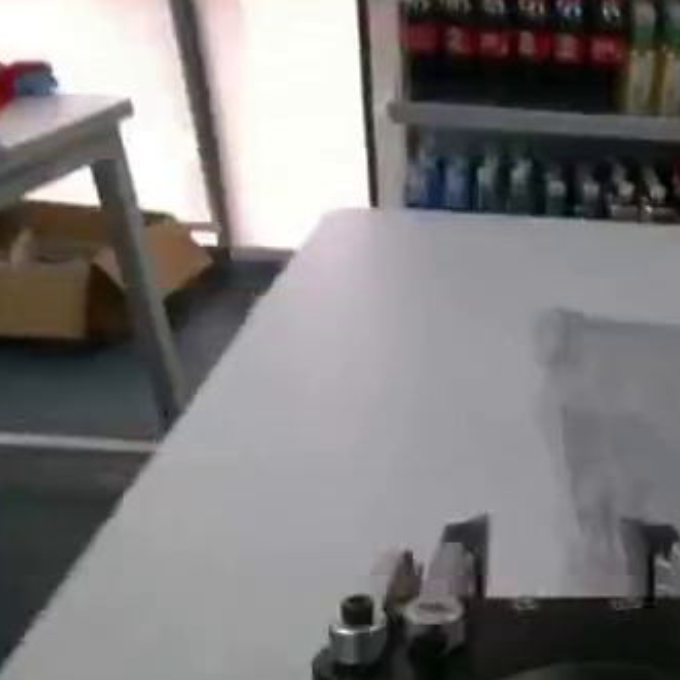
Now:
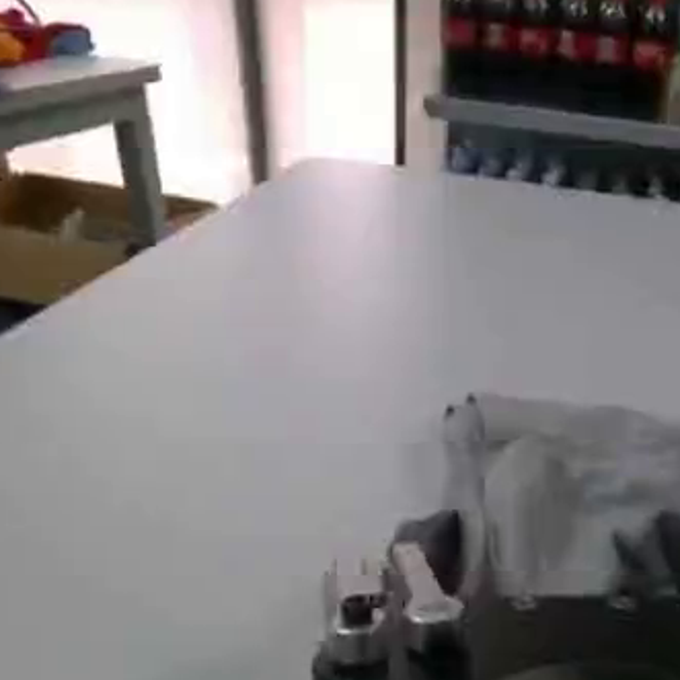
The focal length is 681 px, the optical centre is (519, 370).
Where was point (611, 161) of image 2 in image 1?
[574, 153]
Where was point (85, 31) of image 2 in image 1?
[47, 69]
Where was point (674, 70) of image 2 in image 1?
[632, 64]
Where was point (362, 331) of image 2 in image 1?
[453, 403]
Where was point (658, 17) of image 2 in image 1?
[613, 12]
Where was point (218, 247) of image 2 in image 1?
[290, 324]
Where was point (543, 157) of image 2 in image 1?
[509, 152]
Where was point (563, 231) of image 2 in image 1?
[586, 270]
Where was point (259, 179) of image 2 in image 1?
[214, 186]
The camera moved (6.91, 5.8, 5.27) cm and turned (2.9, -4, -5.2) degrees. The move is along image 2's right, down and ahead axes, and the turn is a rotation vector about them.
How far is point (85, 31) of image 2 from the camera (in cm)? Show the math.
In image 1: (47, 69)
Lens distortion: small
Corrected for the turn = (47, 69) rotated by (-2.9, 4, 5.2) degrees = (149, 84)
Parallax in x = 149 − 85 = 64 px
Pixels from centre = 149 − 519 = -370 px
Depth = (focal length × move right − pixels from centre × move ahead) ÷ parallax = (681 × 6.91 − (-370) × 5.27) ÷ 64 = (4705.71 − (-1949.9)) ÷ 64 = 6655.61 ÷ 64 = 104.0 cm
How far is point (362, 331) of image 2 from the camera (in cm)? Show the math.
In image 1: (453, 403)
Lens distortion: small
Corrected for the turn = (453, 403) rotated by (-2.9, 4, 5.2) degrees = (496, 433)
Parallax in x = 496 − 362 = 134 px
Pixels from centre = 496 − 519 = -23 px
Depth = (focal length × move right − pixels from centre × move ahead) ÷ parallax = (681 × 6.91 − (-23) × 5.27) ÷ 134 = (4705.71 − (-121.21)) ÷ 134 = 4826.92 ÷ 134 = 36.0 cm
